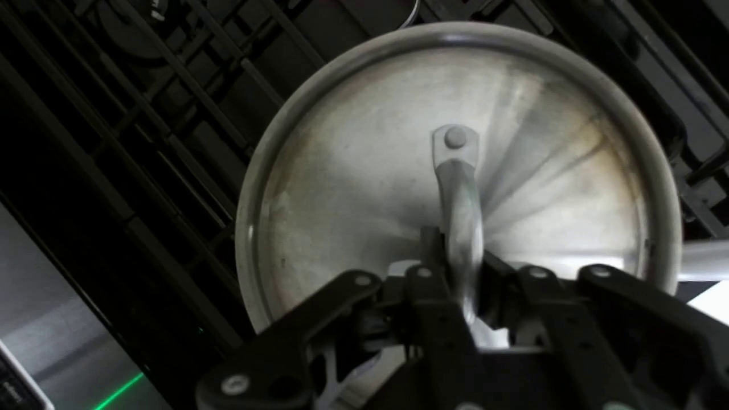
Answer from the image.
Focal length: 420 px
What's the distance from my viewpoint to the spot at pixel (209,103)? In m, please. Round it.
0.39
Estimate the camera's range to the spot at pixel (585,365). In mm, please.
80
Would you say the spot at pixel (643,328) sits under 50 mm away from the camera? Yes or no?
no
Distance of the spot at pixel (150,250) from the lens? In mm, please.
415
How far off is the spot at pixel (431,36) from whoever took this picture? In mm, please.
180
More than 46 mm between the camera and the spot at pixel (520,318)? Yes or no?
yes
